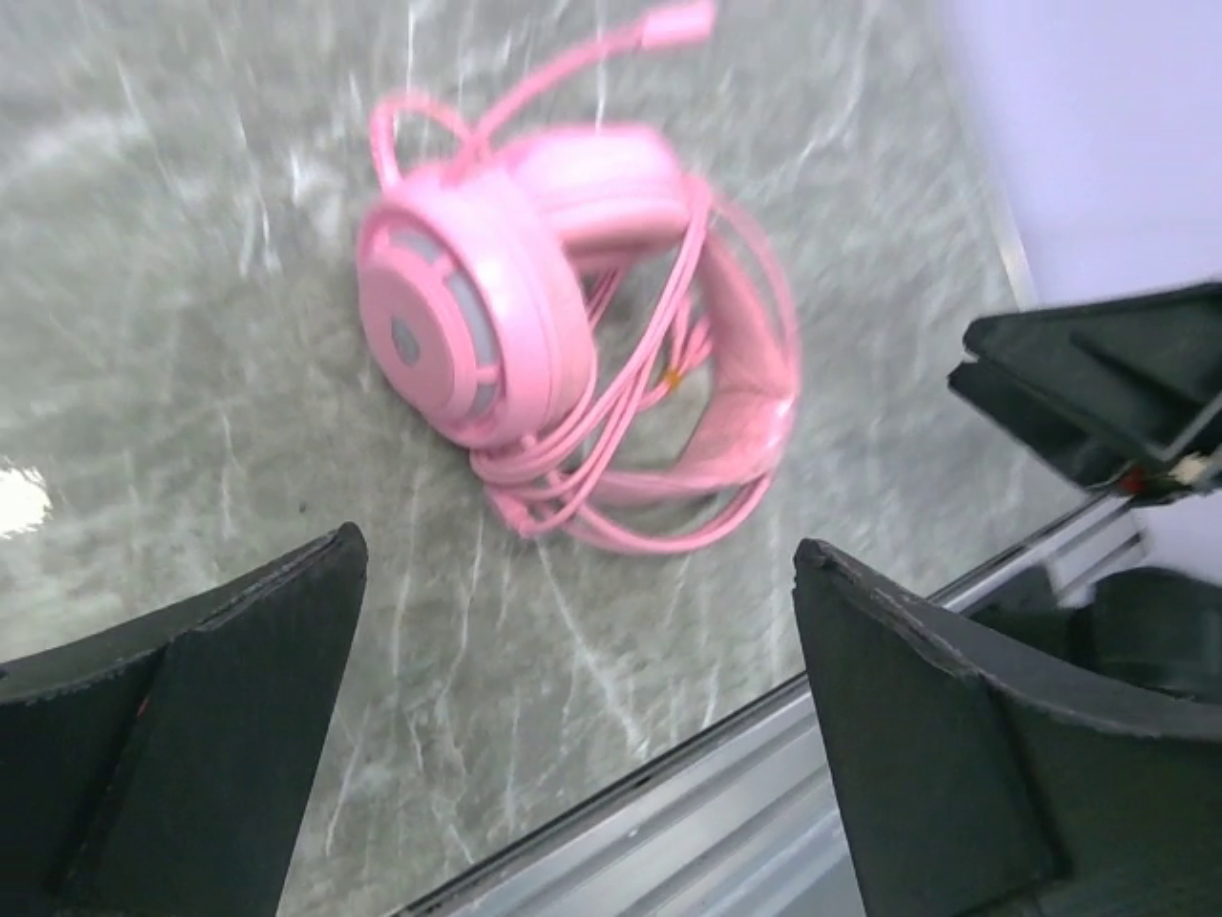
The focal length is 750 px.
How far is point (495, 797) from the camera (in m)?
0.307
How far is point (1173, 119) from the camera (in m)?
0.596
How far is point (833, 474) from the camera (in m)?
0.461
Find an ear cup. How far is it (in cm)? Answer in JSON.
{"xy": [608, 190], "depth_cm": 27.4}
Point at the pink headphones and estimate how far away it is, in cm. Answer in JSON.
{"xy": [482, 239], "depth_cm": 23.8}
